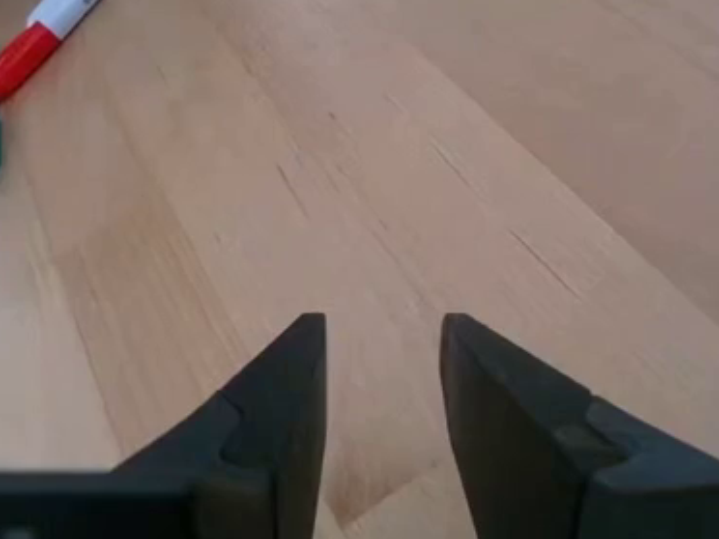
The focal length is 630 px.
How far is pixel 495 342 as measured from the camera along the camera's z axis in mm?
94

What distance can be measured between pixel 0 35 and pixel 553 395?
0.306 metres

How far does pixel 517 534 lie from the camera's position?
0.255 ft

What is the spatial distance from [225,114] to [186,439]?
166mm

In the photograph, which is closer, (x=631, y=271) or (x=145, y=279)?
(x=631, y=271)

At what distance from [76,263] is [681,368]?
179 mm

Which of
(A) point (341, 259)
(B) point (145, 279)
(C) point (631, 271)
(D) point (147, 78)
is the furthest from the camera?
(D) point (147, 78)

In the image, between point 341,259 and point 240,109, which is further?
point 240,109

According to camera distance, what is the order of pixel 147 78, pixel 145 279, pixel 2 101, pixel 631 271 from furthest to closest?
pixel 2 101 → pixel 147 78 → pixel 145 279 → pixel 631 271

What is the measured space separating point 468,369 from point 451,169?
0.094m

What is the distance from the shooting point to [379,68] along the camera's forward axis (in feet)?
0.648

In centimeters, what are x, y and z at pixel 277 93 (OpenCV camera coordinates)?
(-2.8, -5.9, 20.8)

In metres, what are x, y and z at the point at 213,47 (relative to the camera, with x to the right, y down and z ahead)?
(-0.054, -0.082, 0.228)

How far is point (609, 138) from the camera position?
0.162 m

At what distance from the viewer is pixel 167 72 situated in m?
0.232

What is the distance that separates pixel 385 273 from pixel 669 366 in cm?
7.0

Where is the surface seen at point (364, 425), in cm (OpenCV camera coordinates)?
(0.1, 3.7, 15.3)

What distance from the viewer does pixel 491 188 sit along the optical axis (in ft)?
0.549

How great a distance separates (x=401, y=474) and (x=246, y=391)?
0.080 meters

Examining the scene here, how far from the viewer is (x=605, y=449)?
0.214 ft

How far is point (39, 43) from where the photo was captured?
0.258m

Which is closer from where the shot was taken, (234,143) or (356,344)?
(356,344)

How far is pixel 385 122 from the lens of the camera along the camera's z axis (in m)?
0.188
